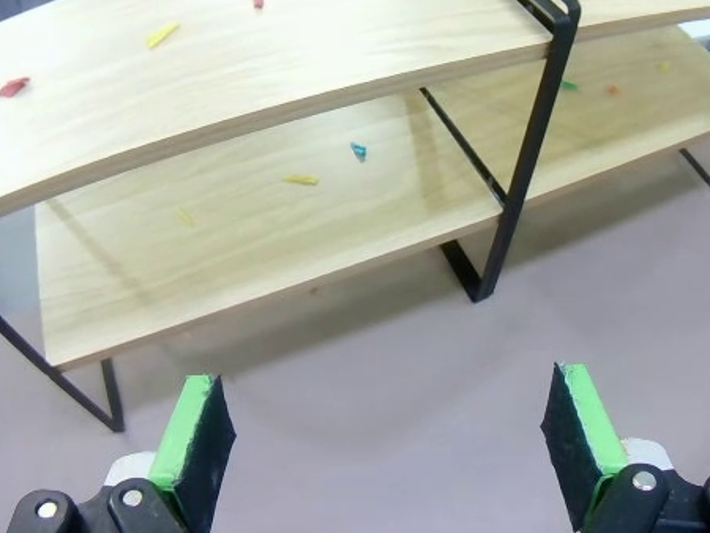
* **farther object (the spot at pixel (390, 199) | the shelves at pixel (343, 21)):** the spot at pixel (390, 199)
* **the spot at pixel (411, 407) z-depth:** 55.2 cm
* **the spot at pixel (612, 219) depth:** 66.6 cm
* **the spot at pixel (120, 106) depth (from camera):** 29.9 cm
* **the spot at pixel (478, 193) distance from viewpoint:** 49.0 cm
